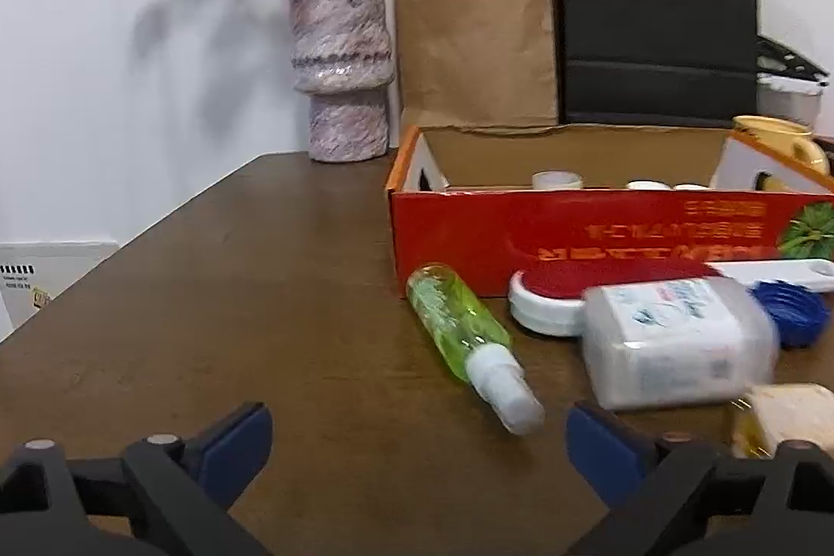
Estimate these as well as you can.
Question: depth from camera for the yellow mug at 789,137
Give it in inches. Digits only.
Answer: 19.0

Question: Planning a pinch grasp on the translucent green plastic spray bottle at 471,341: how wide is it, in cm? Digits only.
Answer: 3.2

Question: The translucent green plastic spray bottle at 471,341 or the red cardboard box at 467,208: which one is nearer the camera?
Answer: translucent green plastic spray bottle

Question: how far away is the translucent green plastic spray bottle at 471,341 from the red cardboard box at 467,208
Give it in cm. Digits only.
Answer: 9.3

